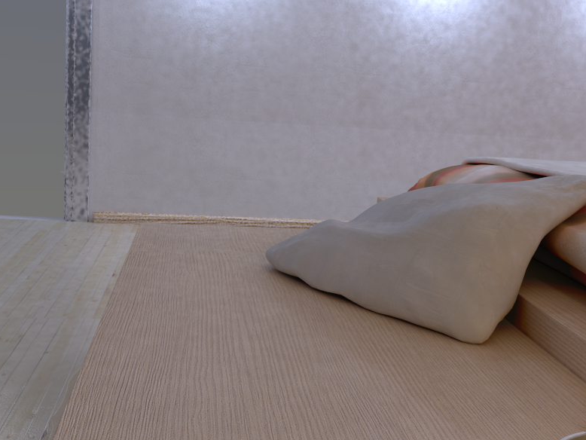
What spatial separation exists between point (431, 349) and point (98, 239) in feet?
6.42

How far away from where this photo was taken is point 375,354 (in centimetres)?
92

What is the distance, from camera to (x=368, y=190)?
121 inches

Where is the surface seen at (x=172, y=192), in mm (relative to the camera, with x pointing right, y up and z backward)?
(-531, 122, -2956)

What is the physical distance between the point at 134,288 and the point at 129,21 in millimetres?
1946

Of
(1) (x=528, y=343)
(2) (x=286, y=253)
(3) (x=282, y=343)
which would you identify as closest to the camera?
(3) (x=282, y=343)

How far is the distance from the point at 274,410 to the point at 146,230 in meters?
0.87

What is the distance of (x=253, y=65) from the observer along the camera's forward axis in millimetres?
2886

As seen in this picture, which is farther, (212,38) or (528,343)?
(212,38)

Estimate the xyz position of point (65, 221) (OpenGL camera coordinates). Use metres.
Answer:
(-0.99, -0.01, -2.90)

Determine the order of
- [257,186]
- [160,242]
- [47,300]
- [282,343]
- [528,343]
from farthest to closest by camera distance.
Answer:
[257,186], [47,300], [160,242], [528,343], [282,343]

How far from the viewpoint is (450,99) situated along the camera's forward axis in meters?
3.04

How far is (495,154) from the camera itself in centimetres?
312

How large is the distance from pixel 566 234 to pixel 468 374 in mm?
347

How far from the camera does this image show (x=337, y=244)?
1176mm

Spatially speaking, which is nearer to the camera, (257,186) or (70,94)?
(70,94)

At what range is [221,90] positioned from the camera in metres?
2.89

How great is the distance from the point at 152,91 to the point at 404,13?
116 centimetres

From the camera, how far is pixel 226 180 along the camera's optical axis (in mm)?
2976

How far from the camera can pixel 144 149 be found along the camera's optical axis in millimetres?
2899

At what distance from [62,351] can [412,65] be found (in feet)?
6.64

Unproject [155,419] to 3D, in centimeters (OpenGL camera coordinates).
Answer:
(-14, -21, -71)

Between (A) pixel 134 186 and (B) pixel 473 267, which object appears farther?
(A) pixel 134 186
